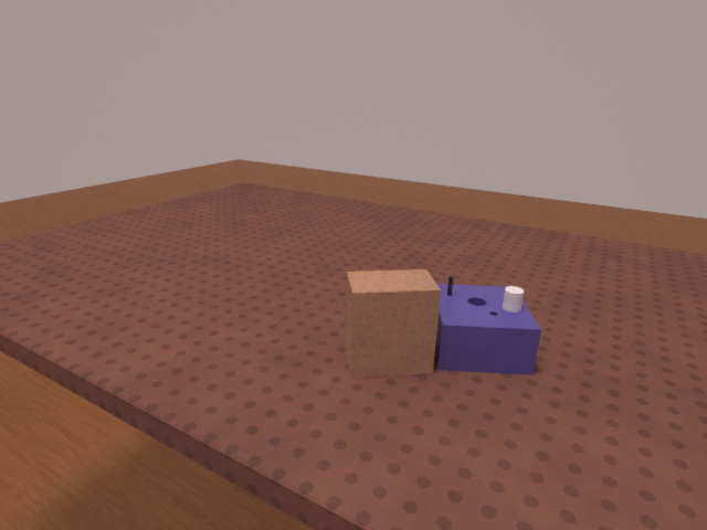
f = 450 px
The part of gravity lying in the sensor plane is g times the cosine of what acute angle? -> 22°
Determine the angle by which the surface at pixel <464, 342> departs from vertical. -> 0°
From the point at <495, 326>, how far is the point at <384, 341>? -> 0.101 meters
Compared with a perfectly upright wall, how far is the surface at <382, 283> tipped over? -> 90°
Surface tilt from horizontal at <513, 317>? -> 1°
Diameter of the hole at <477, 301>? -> 0.019 meters
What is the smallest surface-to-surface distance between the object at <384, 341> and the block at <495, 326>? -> 0.006 meters
